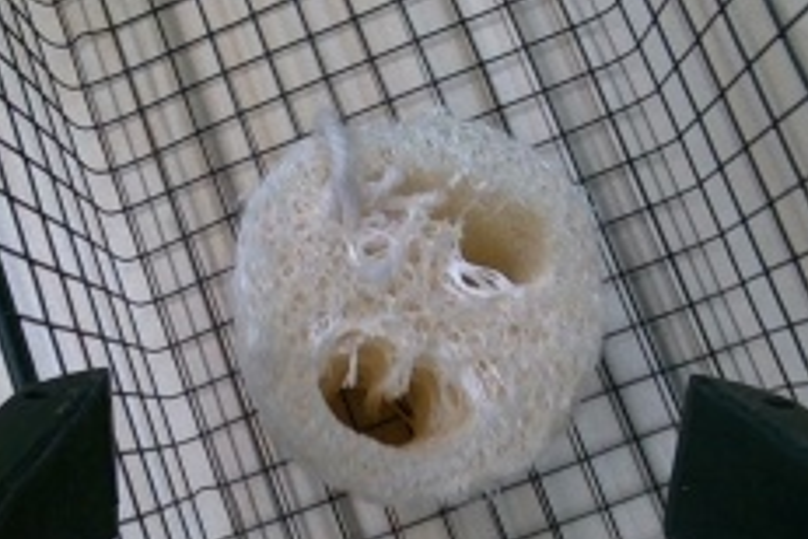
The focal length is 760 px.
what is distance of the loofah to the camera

4.7 inches

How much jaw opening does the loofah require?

2.3 inches

